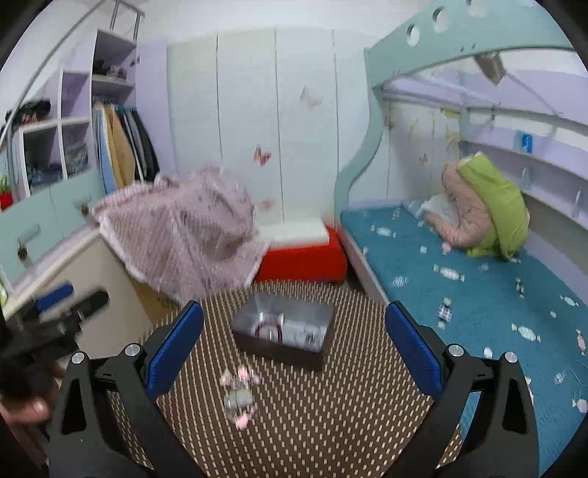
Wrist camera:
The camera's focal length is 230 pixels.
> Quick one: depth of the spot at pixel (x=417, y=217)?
1.43 meters
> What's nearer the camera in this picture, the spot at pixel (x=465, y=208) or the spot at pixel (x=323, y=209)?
The spot at pixel (x=465, y=208)
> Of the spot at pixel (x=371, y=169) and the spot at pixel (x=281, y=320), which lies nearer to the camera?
The spot at pixel (x=281, y=320)
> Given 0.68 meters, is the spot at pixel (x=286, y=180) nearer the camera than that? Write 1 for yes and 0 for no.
0
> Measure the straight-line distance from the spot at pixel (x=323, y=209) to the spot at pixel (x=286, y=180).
0.34 meters
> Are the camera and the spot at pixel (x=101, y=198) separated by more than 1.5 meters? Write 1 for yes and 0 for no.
0
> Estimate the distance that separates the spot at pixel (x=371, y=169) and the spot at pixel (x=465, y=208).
0.73 meters
